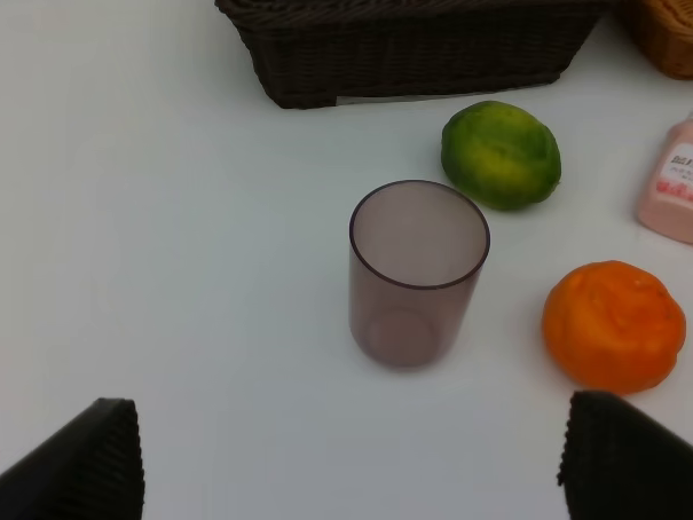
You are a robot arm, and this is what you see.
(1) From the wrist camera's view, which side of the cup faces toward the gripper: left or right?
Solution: Left
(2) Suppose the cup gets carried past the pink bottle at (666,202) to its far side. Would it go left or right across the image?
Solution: Right
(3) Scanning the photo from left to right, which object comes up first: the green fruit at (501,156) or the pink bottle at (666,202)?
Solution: The green fruit
